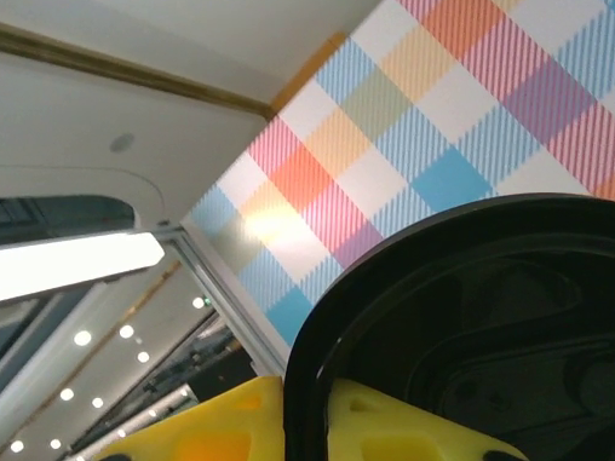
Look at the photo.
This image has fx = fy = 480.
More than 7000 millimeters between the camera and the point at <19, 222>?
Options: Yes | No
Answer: No
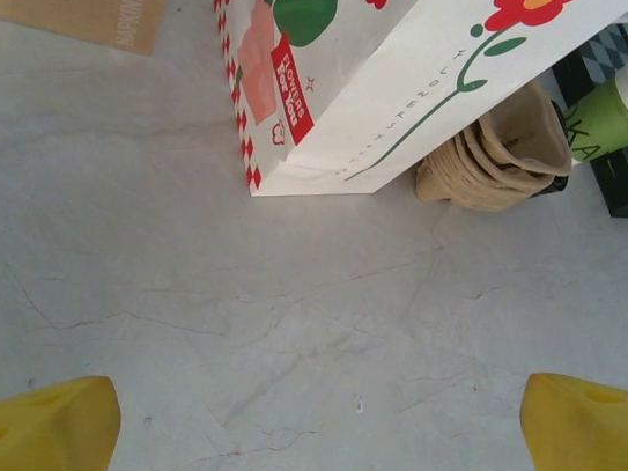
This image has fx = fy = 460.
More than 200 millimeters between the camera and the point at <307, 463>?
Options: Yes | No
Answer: Yes
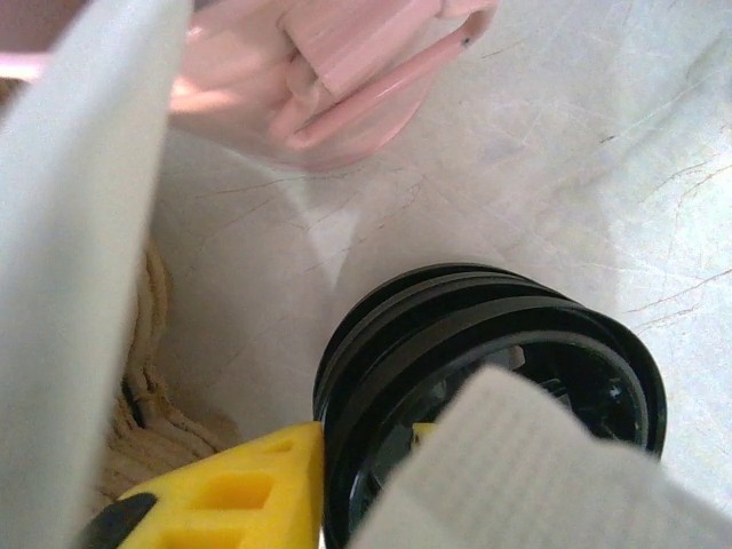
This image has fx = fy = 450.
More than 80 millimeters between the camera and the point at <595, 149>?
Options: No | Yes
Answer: Yes
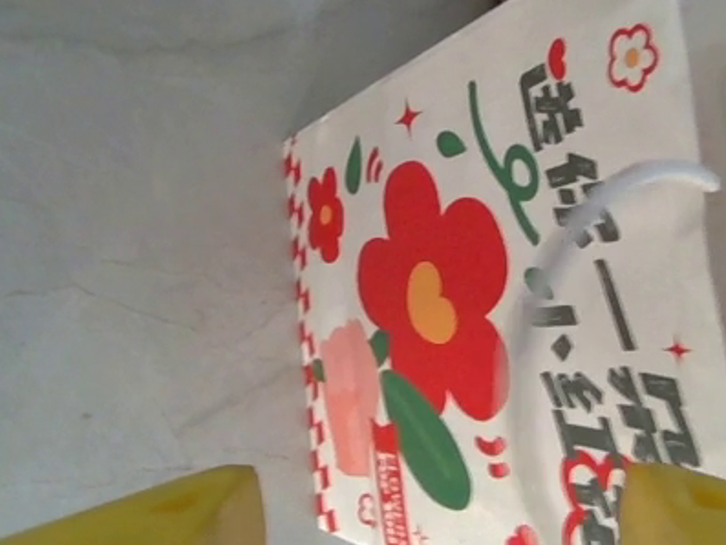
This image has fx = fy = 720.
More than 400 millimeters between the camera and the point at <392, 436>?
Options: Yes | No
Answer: No
